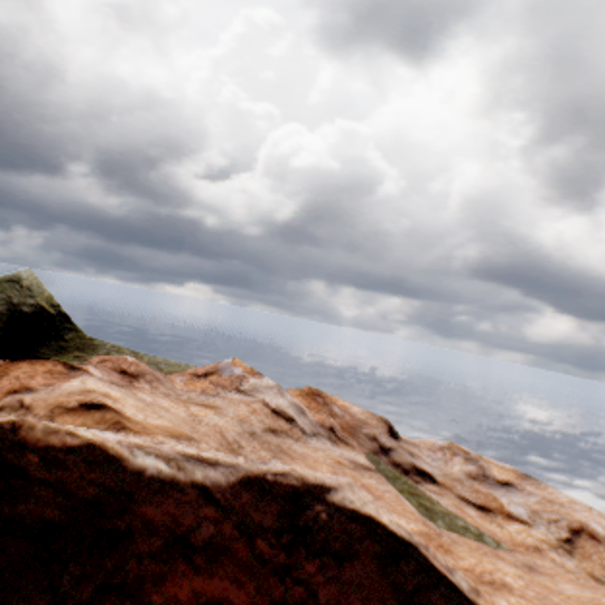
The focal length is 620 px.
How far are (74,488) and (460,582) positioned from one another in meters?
8.32

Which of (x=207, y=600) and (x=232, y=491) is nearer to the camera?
(x=207, y=600)

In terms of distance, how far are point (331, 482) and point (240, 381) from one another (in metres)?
12.2

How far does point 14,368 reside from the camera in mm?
18959

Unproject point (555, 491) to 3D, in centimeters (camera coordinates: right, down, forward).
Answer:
(1439, 1085, 4033)

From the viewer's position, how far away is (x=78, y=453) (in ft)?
44.6

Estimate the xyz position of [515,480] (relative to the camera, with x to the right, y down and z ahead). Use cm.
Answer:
(1170, 991, 3883)

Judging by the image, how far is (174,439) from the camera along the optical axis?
16175 mm

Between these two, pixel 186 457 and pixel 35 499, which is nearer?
pixel 35 499

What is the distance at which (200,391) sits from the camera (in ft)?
78.7

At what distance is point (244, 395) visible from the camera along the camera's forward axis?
24691mm

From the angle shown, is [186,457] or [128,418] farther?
[128,418]

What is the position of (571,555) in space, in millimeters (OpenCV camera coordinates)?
(12396, 11834, 33220)

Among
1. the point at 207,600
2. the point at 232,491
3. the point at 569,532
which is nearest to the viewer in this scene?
the point at 207,600

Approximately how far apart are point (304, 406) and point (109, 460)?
15.3 meters

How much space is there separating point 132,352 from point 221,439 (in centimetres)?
1480

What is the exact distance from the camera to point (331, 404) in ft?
105

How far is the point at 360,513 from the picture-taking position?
13995 millimetres

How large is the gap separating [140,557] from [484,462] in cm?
2825

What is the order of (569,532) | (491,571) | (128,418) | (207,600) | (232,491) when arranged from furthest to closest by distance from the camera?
(569,532), (491,571), (128,418), (232,491), (207,600)

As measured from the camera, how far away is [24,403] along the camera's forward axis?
15603mm

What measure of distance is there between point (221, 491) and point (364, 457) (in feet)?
53.8

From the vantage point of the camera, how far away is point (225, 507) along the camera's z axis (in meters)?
13.9
